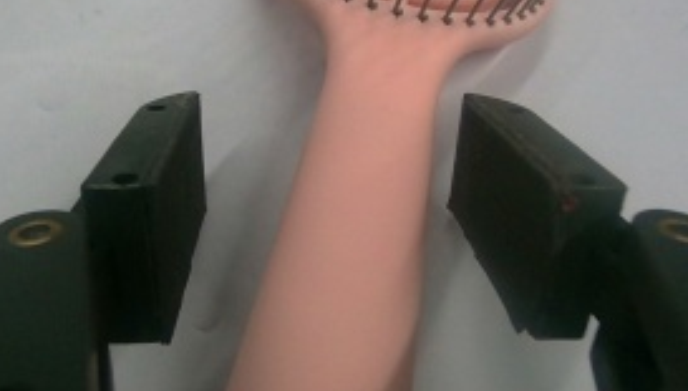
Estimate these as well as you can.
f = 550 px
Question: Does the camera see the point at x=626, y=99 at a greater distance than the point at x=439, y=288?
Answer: yes

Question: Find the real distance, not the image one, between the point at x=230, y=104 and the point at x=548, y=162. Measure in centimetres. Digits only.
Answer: 6.4

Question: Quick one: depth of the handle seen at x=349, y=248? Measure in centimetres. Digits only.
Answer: 8.1

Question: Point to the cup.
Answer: can't see any cup

